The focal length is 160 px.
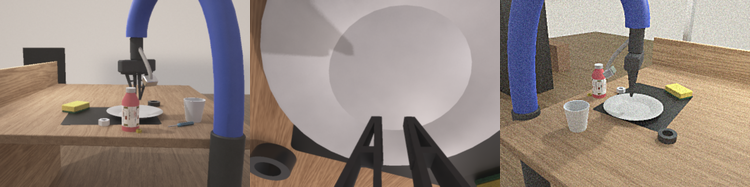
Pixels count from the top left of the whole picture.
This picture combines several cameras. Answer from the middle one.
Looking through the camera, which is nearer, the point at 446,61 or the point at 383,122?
the point at 446,61

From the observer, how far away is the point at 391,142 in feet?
0.592

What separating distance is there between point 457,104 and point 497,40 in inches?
2.47

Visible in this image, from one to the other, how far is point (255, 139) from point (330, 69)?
0.486ft

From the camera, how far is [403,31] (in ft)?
0.384

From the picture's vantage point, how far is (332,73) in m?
0.139

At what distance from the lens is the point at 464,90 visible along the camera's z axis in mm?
144

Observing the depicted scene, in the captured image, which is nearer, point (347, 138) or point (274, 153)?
point (347, 138)

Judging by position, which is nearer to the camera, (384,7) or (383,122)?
(384,7)

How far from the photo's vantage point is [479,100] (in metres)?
0.144

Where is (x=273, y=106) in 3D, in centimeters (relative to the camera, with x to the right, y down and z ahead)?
(-10.5, 1.3, 16.8)

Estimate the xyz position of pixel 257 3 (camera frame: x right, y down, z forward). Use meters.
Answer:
(-0.082, -0.063, 0.114)

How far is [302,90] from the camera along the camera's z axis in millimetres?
140

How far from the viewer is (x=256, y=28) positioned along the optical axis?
12.4 centimetres

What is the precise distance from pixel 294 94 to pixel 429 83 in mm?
117

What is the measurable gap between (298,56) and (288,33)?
0.059 ft

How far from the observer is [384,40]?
0.398ft
